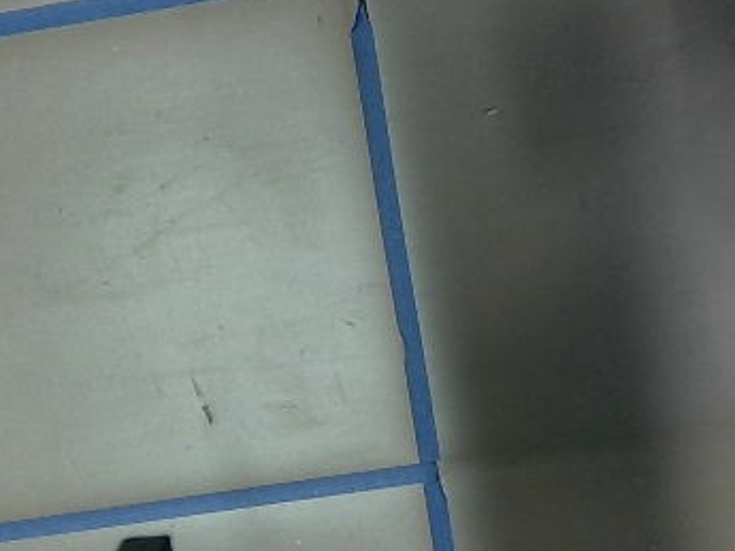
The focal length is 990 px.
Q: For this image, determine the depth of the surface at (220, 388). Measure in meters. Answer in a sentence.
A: The distance between the lens and the surface at (220, 388) is 0.47 m.
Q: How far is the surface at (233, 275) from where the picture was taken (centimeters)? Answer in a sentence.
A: The surface at (233, 275) has a depth from the camera of 46 cm.
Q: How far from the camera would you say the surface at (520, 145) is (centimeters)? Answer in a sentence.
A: The surface at (520, 145) has a depth from the camera of 44 cm.
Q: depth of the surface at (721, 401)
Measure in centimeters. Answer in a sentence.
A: The surface at (721, 401) appears at a camera distance of 46 cm.
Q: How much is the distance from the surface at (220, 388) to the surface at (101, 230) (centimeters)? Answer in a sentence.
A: The surface at (101, 230) lies at a distance from the surface at (220, 388) of about 9 cm.
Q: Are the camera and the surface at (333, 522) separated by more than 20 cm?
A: Yes.
